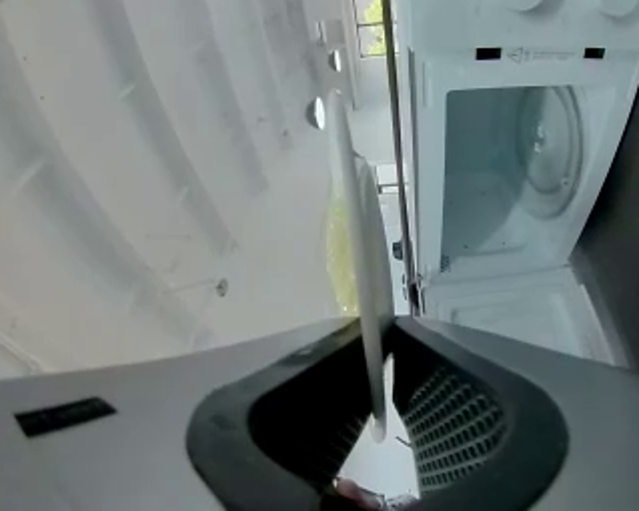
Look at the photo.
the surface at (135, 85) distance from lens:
116 inches
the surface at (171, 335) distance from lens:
143 inches
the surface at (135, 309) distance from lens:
124 inches
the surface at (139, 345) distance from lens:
124 inches
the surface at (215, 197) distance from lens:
178 inches
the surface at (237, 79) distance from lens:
177 inches
